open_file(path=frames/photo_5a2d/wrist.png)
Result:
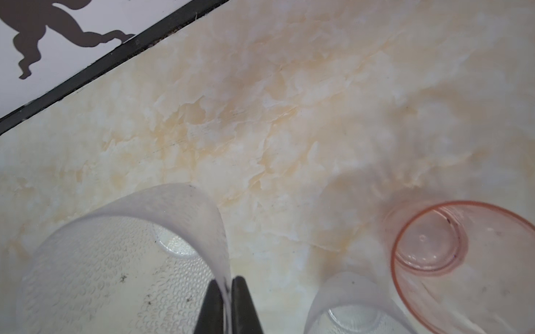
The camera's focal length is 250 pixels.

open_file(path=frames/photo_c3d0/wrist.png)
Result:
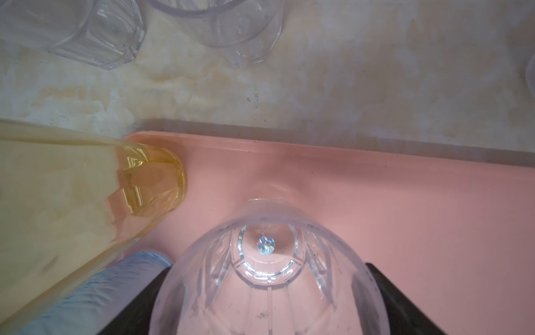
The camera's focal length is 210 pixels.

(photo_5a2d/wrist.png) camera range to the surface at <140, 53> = 29.1 cm
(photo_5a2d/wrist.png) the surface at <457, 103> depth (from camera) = 22.4 cm
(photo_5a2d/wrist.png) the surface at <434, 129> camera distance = 22.7 cm
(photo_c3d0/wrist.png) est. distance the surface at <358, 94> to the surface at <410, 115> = 4.5 cm
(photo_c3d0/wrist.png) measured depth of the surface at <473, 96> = 16.0 cm
